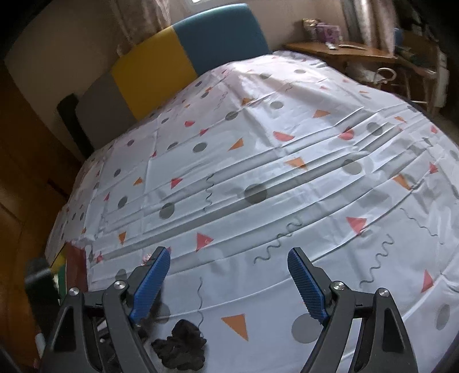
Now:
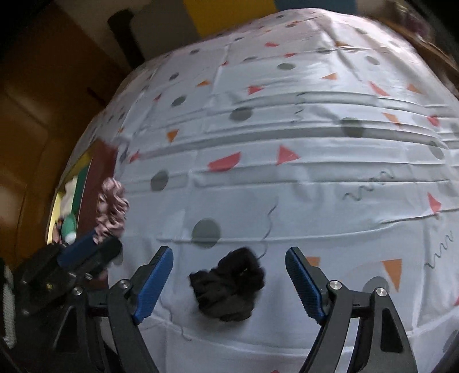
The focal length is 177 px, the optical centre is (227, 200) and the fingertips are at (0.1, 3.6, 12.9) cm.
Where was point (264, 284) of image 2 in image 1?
[203, 342]
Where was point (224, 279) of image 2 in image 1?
[176, 342]
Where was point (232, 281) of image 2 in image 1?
[183, 343]
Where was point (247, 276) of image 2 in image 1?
[191, 338]
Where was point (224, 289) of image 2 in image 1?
[175, 349]
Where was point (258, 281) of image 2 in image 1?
[198, 341]
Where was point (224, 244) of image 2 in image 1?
[174, 319]
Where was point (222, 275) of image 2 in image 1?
[174, 340]
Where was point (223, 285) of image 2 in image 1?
[174, 347]
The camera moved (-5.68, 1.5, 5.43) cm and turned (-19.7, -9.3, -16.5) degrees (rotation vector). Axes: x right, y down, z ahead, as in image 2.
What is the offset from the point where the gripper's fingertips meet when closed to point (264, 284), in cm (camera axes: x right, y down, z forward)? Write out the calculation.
Same point in image 1: (203, 342)
Lens distortion: too large to triangulate
Depth ≈ 11.8 cm
Right of the camera ≈ 2.7 cm
Down from the camera ≈ 6.2 cm
From the fingertips = (right, down, depth) − fingertips = (2.7, 6.2, 11.8) − (0.1, 3.6, 12.9) = (2.6, 2.6, -1.1) cm
Between the fingers? no
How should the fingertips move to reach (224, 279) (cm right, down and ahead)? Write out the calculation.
Same point in image 1: (176, 342)
Lens distortion: too large to triangulate
Depth ≈ 11.6 cm
Right of the camera ≈ -0.2 cm
Down from the camera ≈ 5.6 cm
From the fingertips = (right, down, depth) − fingertips = (-0.2, 5.6, 11.6) − (0.1, 3.6, 12.9) = (-0.3, 2.0, -1.3) cm
Between the fingers? maybe
